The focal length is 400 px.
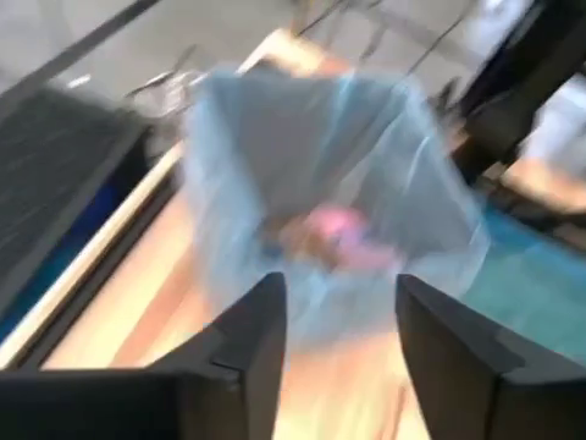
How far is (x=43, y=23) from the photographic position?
1703 millimetres

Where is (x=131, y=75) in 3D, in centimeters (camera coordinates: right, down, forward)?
(-65.1, -58.4, 162.9)

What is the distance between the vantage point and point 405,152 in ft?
1.144

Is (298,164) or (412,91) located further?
(298,164)

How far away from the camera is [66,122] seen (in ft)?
2.545

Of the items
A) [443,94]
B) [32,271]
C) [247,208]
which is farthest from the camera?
[443,94]

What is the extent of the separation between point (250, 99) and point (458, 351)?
0.334 metres

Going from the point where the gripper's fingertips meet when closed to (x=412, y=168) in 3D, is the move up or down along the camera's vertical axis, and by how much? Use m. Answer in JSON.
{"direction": "up", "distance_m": 0.065}

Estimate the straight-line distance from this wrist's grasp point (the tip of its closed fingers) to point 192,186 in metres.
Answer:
0.214

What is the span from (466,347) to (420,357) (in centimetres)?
2.2

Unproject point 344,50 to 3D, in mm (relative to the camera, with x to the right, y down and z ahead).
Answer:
(268, -868, 2025)

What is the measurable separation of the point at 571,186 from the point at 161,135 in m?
0.830

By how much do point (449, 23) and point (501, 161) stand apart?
232.1 cm

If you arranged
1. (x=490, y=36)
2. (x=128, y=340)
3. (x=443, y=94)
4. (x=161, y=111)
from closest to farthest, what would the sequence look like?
(x=128, y=340)
(x=443, y=94)
(x=161, y=111)
(x=490, y=36)

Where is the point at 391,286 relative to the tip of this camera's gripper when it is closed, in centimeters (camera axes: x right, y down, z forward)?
(5.4, 2.7, 16.9)

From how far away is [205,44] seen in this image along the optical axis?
1.834m

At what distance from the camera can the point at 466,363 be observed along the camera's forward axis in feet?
0.219

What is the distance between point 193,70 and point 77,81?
0.451 meters

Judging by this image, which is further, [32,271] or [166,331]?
[32,271]

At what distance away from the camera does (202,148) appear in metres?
0.292

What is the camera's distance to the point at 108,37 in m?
1.715

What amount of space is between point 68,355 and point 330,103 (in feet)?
1.165

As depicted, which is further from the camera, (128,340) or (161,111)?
(161,111)

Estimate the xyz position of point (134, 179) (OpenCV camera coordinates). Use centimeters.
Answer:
(-31.9, -8.3, 81.6)

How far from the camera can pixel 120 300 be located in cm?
43.7

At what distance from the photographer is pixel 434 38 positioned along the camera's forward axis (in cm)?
231.0

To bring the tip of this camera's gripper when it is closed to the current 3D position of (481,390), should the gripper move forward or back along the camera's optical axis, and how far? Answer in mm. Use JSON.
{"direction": "back", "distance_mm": 46}
